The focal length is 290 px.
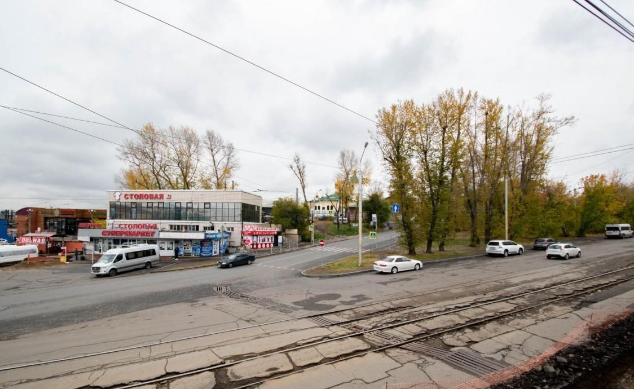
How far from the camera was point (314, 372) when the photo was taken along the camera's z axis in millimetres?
6324

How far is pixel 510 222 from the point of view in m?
35.1

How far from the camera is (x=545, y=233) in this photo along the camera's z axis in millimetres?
40719

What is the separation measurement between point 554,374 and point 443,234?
23.4 m

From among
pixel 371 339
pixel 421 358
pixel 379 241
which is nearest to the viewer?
pixel 421 358

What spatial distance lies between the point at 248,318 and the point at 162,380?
4702mm

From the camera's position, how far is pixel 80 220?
2702 inches

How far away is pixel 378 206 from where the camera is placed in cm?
6681

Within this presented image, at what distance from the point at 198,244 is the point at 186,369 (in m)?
31.6

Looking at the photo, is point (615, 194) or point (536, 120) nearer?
point (536, 120)

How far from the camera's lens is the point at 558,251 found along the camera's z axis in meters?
23.5

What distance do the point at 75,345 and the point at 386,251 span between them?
27.8m

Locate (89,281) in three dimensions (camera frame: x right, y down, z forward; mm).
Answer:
(-17530, 6712, 22328)

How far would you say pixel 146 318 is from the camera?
38.0ft

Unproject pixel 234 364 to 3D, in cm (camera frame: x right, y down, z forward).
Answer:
(-195, 401, 684)

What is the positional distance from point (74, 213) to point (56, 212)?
133 inches

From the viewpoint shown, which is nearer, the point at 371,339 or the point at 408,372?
the point at 408,372

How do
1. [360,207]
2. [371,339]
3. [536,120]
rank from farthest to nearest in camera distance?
[536,120]
[360,207]
[371,339]

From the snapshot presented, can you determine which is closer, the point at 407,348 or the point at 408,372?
the point at 408,372

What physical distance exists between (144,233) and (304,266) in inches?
891

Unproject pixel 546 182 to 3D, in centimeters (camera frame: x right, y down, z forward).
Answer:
(2877, -145, 3628)

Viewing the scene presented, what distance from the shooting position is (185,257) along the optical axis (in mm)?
35438

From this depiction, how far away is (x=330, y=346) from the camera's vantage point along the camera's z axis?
7719mm
